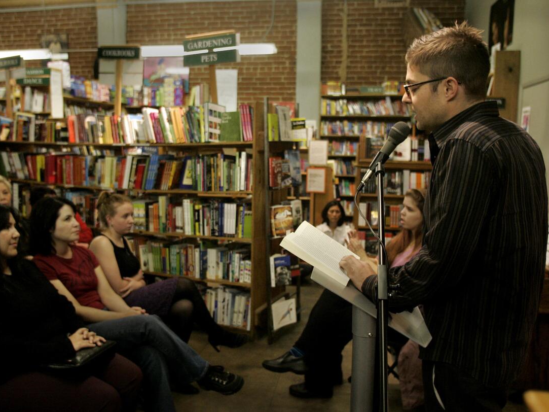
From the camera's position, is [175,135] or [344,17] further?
[344,17]

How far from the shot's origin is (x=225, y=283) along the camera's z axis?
3.69 meters

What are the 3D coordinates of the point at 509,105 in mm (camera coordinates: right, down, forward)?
(2593, -1109, 4896)

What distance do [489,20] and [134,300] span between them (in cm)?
664

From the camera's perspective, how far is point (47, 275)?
2.33 metres

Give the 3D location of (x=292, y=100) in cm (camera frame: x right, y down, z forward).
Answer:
(34, -201, 845)

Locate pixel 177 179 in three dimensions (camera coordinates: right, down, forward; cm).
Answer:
(-86, -23, 391)

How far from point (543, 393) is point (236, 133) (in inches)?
129

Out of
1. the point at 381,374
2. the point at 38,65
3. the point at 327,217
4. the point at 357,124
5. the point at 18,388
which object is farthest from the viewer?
the point at 38,65

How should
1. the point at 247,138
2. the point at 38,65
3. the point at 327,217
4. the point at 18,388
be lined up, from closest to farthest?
the point at 18,388 → the point at 247,138 → the point at 327,217 → the point at 38,65

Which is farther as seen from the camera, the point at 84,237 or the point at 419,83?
the point at 84,237

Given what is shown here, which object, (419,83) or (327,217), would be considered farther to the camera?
(327,217)

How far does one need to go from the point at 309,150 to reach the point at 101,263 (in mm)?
4068

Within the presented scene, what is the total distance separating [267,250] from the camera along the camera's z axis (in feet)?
11.7

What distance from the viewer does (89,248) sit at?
2.80 metres

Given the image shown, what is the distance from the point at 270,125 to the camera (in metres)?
3.65

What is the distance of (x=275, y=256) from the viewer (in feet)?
11.8

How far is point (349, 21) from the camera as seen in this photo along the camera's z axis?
27.3 ft

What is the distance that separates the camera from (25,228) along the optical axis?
8.36 feet

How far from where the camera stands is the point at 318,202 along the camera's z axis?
19.7 ft

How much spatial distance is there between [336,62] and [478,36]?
24.8ft

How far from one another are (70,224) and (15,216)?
0.29m

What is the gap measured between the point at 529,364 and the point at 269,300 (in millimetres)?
1813
